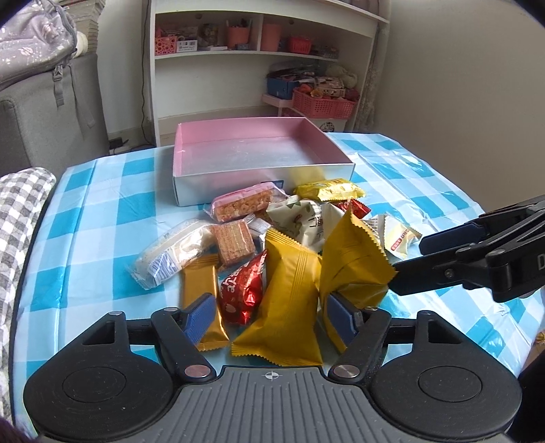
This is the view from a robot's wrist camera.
**How much distance separates the camera from the spot at (x=315, y=346)?**
180 millimeters

**From where the camera stands, is the spot at (x=254, y=173) or the spot at (x=107, y=271) closer?**
The spot at (x=107, y=271)

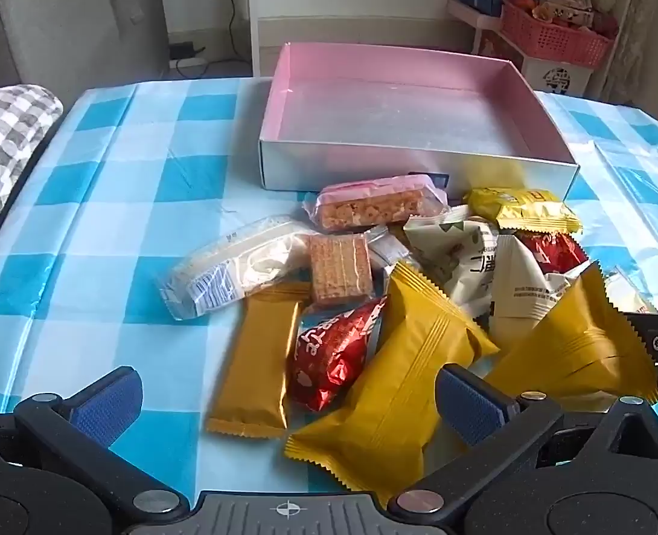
**How much distance separates the camera from the spot at (x=489, y=51)?**
1173 millimeters

**From where the camera stands, is the spot at (x=616, y=123) or the spot at (x=206, y=155) closer?**
The spot at (x=206, y=155)

